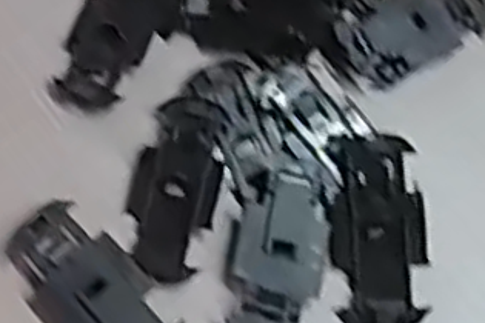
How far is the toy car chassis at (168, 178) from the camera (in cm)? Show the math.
Edges: (197, 98), (151, 279)
Real span ≈ 6.4 cm
Span in pixels = √((197 − 151)² + (279 − 98)²) = 187 px
Focal length ≈ 950 px
Distance from the camera = focal length × real span / span in pixels = 950 × 6.4 / 187 = 32.5 cm
